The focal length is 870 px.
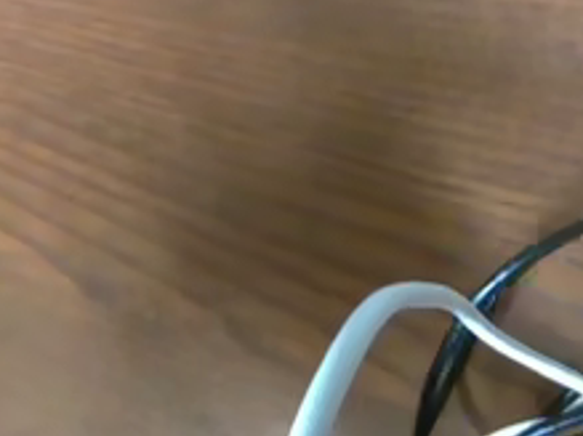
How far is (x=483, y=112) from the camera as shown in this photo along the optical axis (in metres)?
0.34

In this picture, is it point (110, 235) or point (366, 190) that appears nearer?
point (366, 190)

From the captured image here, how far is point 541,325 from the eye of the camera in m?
0.32

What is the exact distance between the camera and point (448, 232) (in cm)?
33.6

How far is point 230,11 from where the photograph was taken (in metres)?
0.39

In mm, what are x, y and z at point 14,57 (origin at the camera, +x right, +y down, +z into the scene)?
(-144, -84, 443)

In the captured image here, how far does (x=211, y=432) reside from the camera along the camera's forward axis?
1.186 ft

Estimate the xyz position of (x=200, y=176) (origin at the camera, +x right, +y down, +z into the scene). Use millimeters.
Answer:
(-41, -18, 384)

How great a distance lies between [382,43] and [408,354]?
127 millimetres

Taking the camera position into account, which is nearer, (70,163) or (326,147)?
(326,147)

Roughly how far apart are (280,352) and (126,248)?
91mm

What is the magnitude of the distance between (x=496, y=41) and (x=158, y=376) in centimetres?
19.8

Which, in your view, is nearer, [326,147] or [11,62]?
[326,147]

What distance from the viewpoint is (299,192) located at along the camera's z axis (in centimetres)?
36.4

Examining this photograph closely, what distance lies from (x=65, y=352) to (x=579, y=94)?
0.25 metres

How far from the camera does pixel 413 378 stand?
332mm

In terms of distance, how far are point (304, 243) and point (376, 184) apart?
0.04 metres

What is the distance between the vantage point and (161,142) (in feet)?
1.30

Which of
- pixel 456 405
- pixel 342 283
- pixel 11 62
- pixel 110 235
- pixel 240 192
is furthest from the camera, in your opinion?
pixel 11 62

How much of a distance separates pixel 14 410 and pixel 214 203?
0.469ft

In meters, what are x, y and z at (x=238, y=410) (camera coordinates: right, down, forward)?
(-0.023, 0.081, 0.358)

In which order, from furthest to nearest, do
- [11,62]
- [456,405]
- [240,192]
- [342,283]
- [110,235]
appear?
1. [11,62]
2. [110,235]
3. [240,192]
4. [342,283]
5. [456,405]

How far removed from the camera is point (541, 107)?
1.083ft
